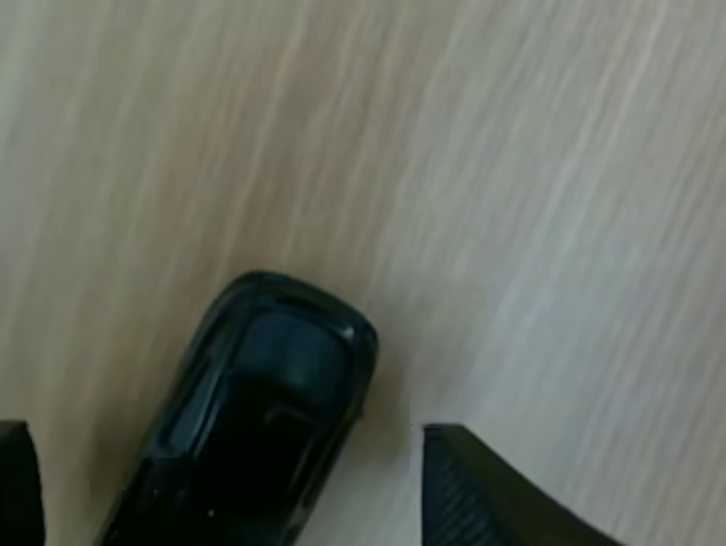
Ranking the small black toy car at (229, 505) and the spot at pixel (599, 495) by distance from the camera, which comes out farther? the spot at pixel (599, 495)
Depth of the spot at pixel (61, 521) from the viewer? 13.2 cm
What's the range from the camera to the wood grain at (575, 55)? 13.2 cm
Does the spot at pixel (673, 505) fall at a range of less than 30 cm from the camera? yes
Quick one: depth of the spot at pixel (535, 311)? 13.8 cm
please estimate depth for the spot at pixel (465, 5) 12.8 cm
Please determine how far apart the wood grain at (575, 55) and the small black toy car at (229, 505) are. 9.3 cm
